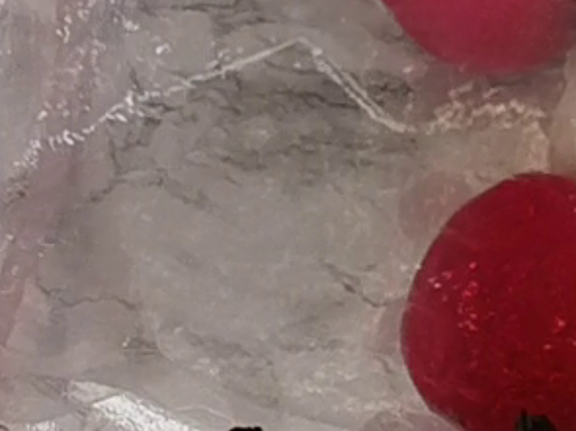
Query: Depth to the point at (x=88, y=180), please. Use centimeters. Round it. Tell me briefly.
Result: It's 27cm away.
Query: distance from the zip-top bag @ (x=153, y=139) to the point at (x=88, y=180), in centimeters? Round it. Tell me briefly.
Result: They're about 3cm apart.
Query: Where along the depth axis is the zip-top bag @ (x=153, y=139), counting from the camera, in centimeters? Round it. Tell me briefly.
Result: It's about 26cm away.
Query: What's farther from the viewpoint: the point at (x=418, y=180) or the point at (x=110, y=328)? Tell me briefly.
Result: The point at (x=110, y=328) is farther.
